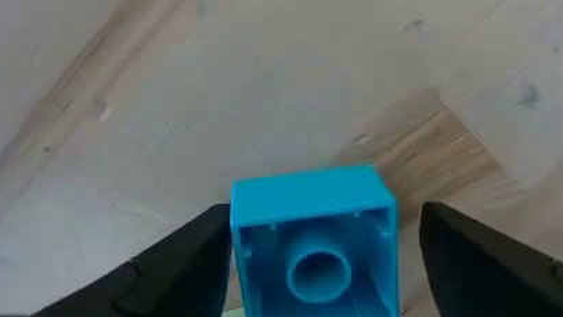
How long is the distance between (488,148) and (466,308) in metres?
0.039

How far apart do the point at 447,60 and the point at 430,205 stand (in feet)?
0.108

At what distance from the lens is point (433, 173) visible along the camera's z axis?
0.345 feet

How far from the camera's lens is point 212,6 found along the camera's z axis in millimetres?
88

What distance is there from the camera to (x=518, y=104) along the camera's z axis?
10.1 centimetres

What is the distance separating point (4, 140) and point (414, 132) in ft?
0.291

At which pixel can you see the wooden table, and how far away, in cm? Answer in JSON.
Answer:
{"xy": [121, 56], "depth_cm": 9.0}

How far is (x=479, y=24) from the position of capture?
93 millimetres

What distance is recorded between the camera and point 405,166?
0.341 feet

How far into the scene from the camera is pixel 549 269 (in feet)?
0.232

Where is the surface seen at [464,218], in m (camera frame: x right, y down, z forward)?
(0.039, 0.013, 0.096)

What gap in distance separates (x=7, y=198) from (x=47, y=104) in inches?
0.96

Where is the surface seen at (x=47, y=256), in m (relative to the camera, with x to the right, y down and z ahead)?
(-0.054, 0.023, 0.105)

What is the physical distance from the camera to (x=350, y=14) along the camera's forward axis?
9.1cm

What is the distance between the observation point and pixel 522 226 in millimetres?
112
